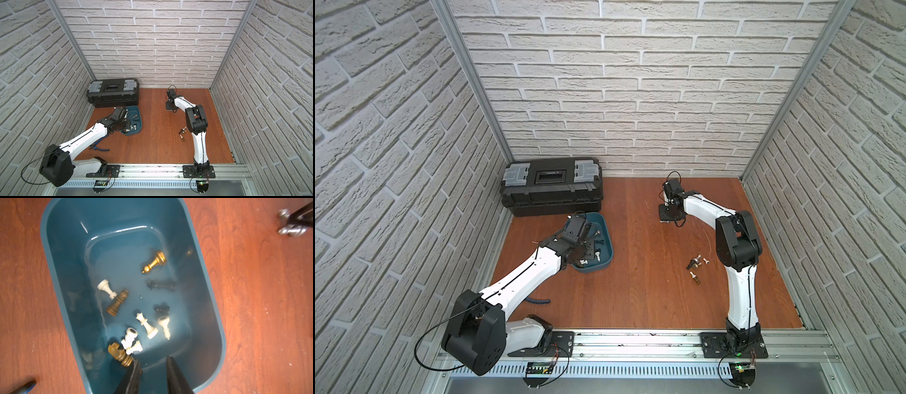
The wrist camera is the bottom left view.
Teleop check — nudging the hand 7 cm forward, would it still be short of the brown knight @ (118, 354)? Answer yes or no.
No.
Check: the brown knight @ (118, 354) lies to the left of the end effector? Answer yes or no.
Yes.
